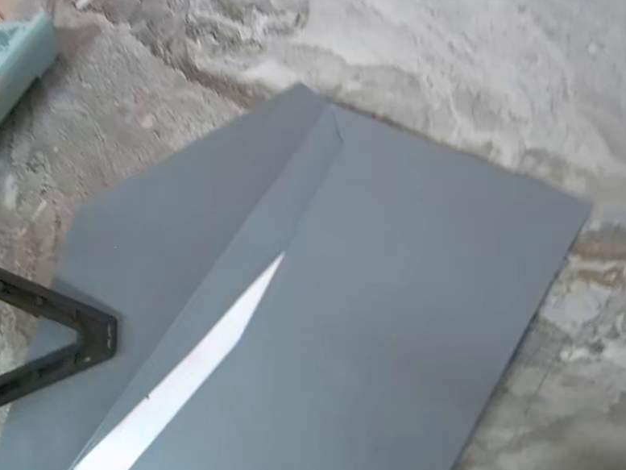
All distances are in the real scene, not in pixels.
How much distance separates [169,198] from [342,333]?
5.00 inches

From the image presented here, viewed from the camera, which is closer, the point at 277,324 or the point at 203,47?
the point at 277,324

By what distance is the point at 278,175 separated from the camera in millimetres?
279

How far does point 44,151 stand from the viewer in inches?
14.31

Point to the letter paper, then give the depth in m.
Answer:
[180,389], 0.235 m

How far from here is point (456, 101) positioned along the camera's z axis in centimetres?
26.8

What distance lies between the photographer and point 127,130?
0.34 meters

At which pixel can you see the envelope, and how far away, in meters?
[348, 353], 0.223 meters

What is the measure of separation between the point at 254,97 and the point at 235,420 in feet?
0.58

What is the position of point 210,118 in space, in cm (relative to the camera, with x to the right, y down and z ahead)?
(-6.4, -6.5, 32.0)

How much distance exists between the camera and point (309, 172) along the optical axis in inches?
10.78

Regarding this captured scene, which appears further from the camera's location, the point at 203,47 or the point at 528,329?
the point at 203,47

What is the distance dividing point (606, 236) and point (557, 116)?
0.183ft

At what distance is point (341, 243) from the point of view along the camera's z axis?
9.78 inches

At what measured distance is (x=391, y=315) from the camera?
226 millimetres

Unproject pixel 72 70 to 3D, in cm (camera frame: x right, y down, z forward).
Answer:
(-19.2, -12.2, 40.3)

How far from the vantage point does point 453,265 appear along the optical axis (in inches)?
9.01

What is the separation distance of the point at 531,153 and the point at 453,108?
4.1 cm

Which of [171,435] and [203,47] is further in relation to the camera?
[203,47]
